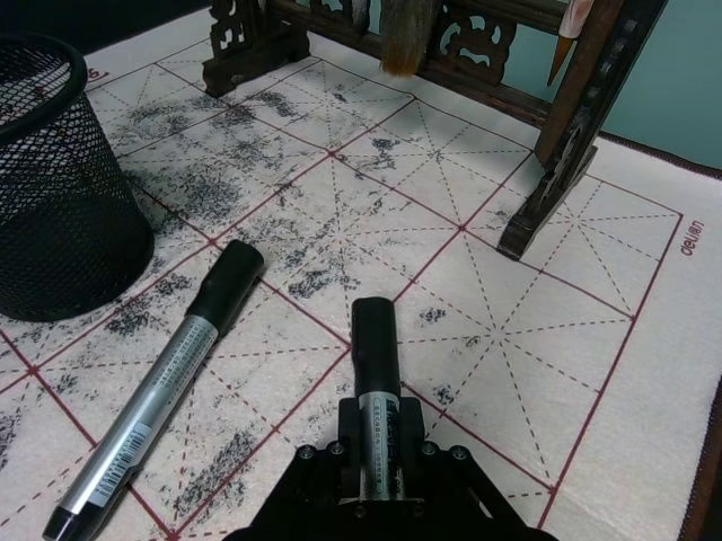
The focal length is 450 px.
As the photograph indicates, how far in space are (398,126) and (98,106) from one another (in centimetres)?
22.4

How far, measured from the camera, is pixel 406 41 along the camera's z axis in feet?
0.77

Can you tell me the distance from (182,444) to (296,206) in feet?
0.47

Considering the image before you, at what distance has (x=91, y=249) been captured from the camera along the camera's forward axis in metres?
0.20

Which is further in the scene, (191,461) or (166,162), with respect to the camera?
(166,162)

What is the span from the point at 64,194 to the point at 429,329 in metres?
0.17

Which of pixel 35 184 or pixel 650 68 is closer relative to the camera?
pixel 35 184

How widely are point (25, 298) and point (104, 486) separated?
97 mm

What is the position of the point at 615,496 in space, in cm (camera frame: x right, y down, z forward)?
(9.9, 8.7, 16.9)

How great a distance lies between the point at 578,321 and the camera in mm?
219

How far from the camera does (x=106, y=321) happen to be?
0.695ft

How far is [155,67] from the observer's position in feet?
1.20

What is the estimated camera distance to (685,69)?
0.28 m

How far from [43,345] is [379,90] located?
0.28 metres

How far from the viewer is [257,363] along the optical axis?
0.20m

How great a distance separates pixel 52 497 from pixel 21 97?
0.589 ft

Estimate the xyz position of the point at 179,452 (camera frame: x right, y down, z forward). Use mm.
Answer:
(-71, 72, 176)

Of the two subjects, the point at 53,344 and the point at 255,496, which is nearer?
the point at 255,496

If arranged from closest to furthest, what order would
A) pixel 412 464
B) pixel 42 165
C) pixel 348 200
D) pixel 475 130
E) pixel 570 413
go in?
pixel 412 464, pixel 42 165, pixel 570 413, pixel 348 200, pixel 475 130

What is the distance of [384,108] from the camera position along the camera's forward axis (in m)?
0.34

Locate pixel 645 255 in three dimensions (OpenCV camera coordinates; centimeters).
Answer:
(16.2, -0.9, 24.9)

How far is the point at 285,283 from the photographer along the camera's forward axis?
23.0 centimetres

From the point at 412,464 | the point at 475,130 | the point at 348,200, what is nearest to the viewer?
the point at 412,464
